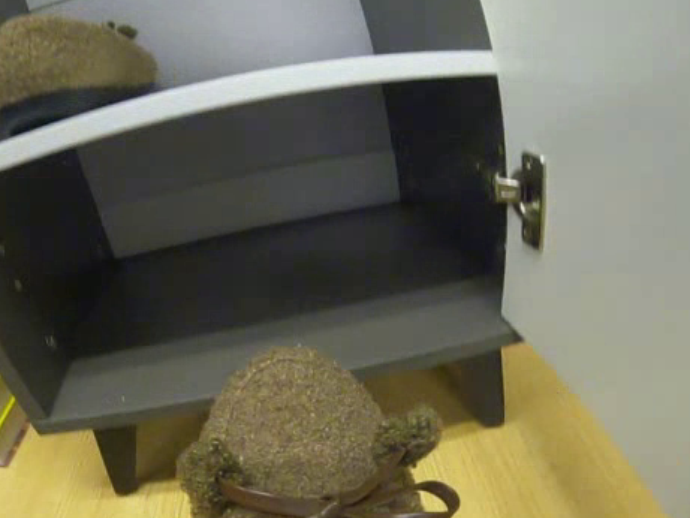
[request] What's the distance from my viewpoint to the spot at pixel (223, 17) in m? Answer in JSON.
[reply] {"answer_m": 0.445}
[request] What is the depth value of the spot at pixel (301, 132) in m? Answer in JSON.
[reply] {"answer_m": 0.521}
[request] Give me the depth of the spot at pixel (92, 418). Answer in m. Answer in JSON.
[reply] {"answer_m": 0.261}
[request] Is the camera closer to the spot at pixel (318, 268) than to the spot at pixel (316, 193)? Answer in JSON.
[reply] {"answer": true}
